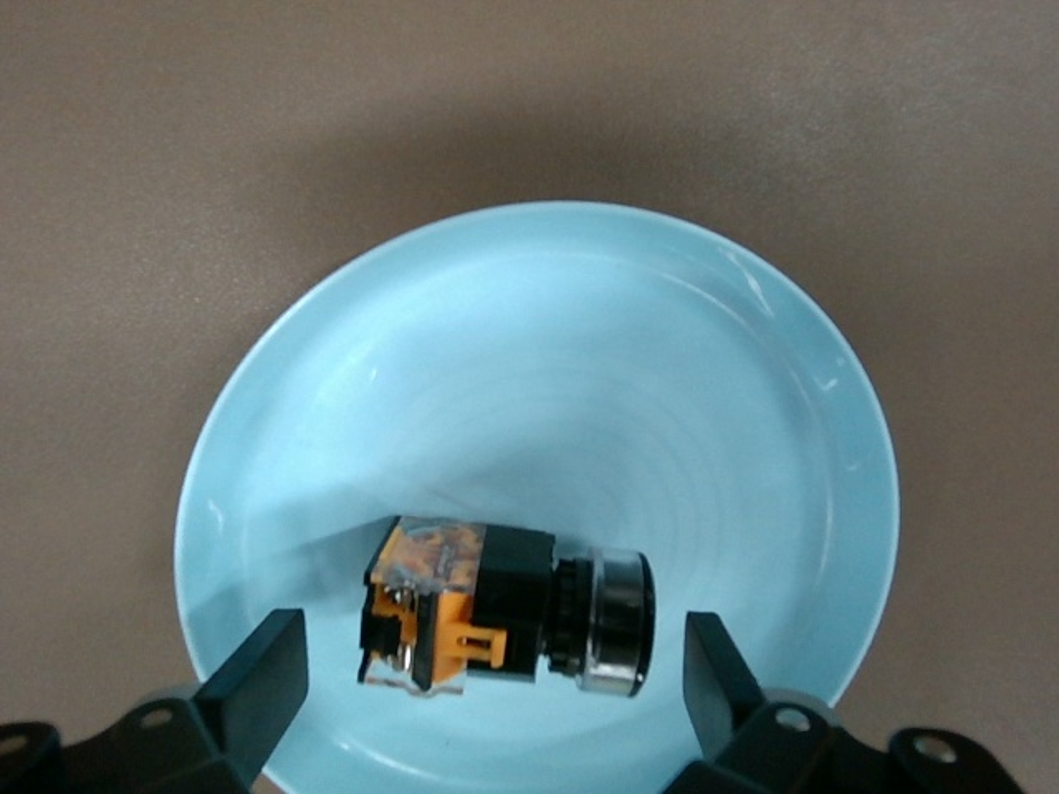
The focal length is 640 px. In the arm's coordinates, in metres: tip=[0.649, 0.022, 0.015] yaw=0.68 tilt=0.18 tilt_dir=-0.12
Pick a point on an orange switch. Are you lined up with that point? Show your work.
Orange switch: pixel (498, 604)
Spot straight below the gripper: (494, 646)
Offset right in the image ≈ 0.001 m
Offset up in the image ≈ 0.021 m
Image right, in the arm's axes = (cos(yaw), sin(yaw)) = (cos(0.68), sin(0.68)) = (0.778, 0.629)
Image up, in the arm's axes = (-sin(yaw), cos(yaw)) = (-0.629, 0.778)
Move = offset right × image right + offset up × image up = 0.001 × (0.778, 0.629) + 0.021 × (-0.629, 0.778) = (-0.012, 0.017) m
Goal = tip + move = (0.649, 0.022) + (-0.012, 0.017) = (0.637, 0.039) m
Length of the move = √((-0.012)² + 0.017²) = 0.021 m
Lined up (within 0.02 m)? 0.021 ≥ 0.02, so no
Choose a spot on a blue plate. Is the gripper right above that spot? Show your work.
Blue plate: pixel (662, 381)
Spot straight below the gripper: (494, 646)
Offset right in the image ≈ 0.046 m
Offset up in the image ≈ 0.065 m
Image right, in the arm's axes = (cos(yaw), sin(yaw)) = (cos(0.68), sin(0.68)) = (0.778, 0.629)
Image up, in the arm's axes = (-sin(yaw), cos(yaw)) = (-0.629, 0.778)
Move = offset right × image right + offset up × image up = 0.046 × (0.778, 0.629) + 0.065 × (-0.629, 0.778) = (-0.005, 0.080) m
Goal = tip + move = (0.649, 0.022) + (-0.005, 0.080) = (0.644, 0.102) m
Length of the move = √((-0.005)² + 0.080²) = 0.080 m
Lined up (within 0.02 m)? 0.080 ≥ 0.02, so no
